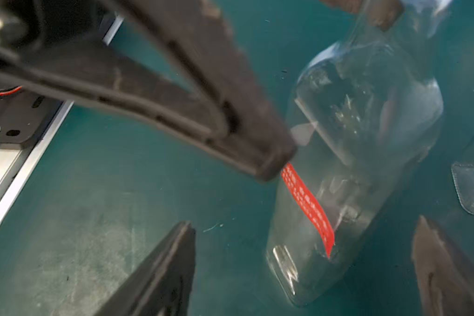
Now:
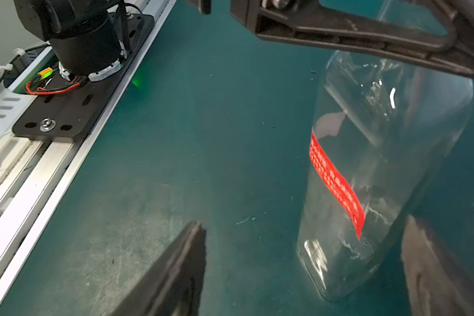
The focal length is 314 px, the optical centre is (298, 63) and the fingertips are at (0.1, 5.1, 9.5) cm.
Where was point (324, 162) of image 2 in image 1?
[294, 179]
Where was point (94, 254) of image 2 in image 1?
[46, 271]
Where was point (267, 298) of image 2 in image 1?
[234, 307]
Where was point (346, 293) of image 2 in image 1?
[315, 298]
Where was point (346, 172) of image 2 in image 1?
[314, 188]
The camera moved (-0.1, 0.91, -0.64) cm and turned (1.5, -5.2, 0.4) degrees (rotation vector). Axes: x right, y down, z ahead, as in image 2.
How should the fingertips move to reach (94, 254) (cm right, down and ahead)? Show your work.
In image 1: (46, 271)
Lens distortion: small
Without the rotation = (46, 271) rotated by (-1.5, 5.2, -0.4) degrees = (87, 271)
Parallax in y = 271 - 254 = 17 px
Pixels from centre = 271 - 63 = 208 px
Depth = (focal length · move down - pixels from centre · move ahead) / parallax = (314 · 0.91 - 208 · (-0.64)) / 17 = (285.74 - (-133.12)) / 17 = 418.86 / 17 = 24.6 cm
Right of the camera ≈ -16.0 cm
Down from the camera ≈ 14.0 cm
From the fingertips = (right, down, depth) - fingertips = (-16.0, 14.0, 24.6) - (0.1, 5.1, 9.5) = (-16.1, 8.9, 15.1) cm
Between the fingers? no
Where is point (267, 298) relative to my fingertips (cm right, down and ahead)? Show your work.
In image 1: (234, 307)
Lens distortion: small
Without the rotation = (234, 307) rotated by (-1.5, 5.2, -0.4) degrees = (264, 317)
Parallax in y = 317 - 298 = 19 px
Pixels from centre = 317 - 63 = 254 px
Depth = (focal length · move down - pixels from centre · move ahead) / parallax = (314 · 0.91 - 254 · (-0.64)) / 19 = (285.74 - (-162.56)) / 19 = 448.3 / 19 = 23.6 cm
Right of the camera ≈ -2.4 cm
Down from the camera ≈ 16.5 cm
From the fingertips = (right, down, depth) - fingertips = (-2.4, 16.5, 23.6) - (0.1, 5.1, 9.5) = (-2.5, 11.4, 14.1) cm
Between the fingers? no
